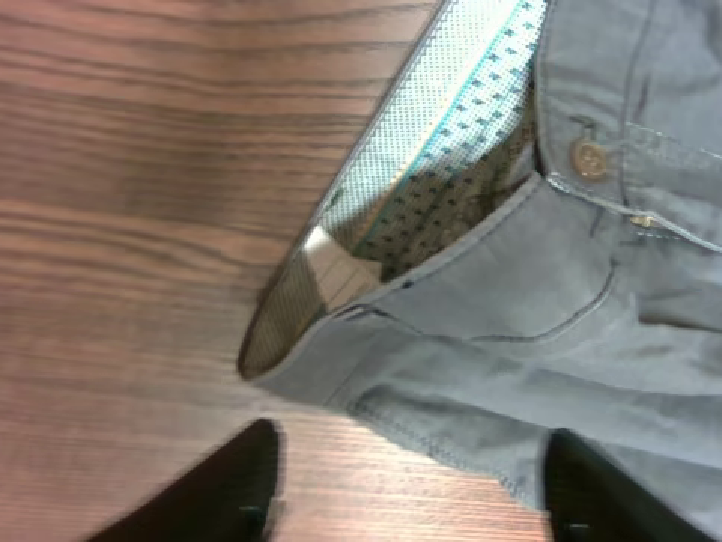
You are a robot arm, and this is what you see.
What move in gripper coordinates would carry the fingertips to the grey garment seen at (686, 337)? 10.4 centimeters to the right / 3.2 centimeters down / 8.6 centimeters forward
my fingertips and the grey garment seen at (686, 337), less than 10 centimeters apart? no
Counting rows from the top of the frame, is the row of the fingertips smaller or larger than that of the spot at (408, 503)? smaller
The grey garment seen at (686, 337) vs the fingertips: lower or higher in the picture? higher
